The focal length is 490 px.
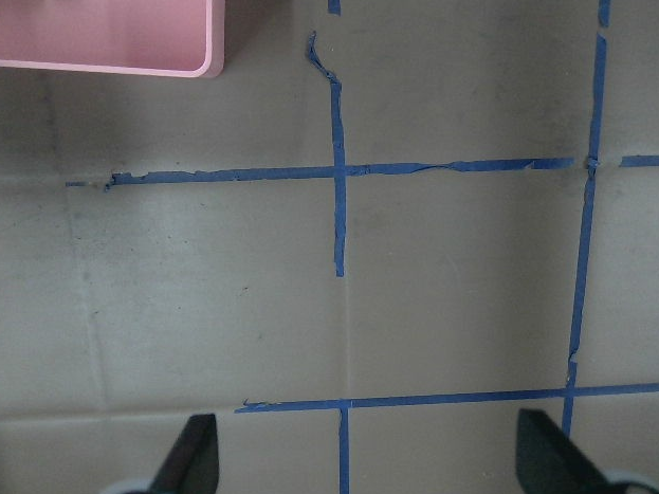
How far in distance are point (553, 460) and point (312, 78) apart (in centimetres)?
37.9

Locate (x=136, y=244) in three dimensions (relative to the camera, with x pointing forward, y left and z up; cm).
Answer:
(46.0, 18.1, 0.2)

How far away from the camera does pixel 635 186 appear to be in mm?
469

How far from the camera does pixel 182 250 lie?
464 millimetres

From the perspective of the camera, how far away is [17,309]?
0.465m

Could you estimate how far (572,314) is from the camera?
497 millimetres

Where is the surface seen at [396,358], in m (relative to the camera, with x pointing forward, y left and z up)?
(0.499, -0.068, -0.113)

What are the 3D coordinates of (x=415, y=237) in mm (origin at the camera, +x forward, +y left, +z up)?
(472, -82, 9)

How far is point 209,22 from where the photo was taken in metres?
0.326

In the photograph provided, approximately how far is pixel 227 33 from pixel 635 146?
15.24 inches

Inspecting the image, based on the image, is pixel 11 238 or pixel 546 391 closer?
pixel 11 238

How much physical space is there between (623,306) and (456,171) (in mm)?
225

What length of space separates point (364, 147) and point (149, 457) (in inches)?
15.12

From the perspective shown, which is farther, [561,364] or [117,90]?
[561,364]

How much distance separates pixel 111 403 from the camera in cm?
49.2

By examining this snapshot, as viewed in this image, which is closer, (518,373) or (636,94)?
(636,94)

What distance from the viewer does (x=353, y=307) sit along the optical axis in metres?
0.485

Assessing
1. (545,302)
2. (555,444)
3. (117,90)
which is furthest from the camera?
(545,302)

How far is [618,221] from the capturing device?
0.476 m

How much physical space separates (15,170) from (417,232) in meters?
0.373

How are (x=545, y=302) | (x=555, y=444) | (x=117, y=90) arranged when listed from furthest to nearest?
1. (x=545, y=302)
2. (x=117, y=90)
3. (x=555, y=444)

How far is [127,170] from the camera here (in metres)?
0.445

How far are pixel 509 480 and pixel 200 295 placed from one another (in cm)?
39.0
